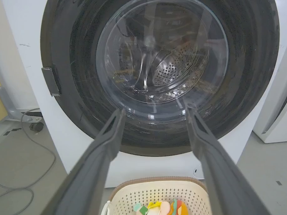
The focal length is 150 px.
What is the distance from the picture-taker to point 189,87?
420 mm

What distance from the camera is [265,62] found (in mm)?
297

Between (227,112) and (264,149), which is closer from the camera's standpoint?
(227,112)

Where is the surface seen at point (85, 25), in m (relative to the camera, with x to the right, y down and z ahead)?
(-0.109, -0.155, 0.293)

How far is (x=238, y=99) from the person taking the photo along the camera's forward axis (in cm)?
35.3

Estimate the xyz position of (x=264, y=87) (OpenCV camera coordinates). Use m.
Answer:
(0.280, -0.046, 0.324)

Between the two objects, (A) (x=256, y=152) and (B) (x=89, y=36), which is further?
(A) (x=256, y=152)

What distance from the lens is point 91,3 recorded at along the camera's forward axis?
26.7 centimetres

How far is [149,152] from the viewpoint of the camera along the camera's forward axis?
1.429 feet

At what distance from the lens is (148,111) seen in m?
0.441

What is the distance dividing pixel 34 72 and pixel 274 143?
1071 millimetres

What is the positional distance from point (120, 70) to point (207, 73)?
225 mm

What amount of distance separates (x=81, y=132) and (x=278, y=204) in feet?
2.428

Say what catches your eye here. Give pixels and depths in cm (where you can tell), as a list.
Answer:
- rim handle [50, 81]: 32.1 cm
- washing machine door [160, 58]

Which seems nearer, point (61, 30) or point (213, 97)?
point (61, 30)

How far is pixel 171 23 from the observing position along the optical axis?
323mm

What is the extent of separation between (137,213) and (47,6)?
57.5 cm

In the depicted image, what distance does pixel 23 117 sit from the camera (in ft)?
3.178
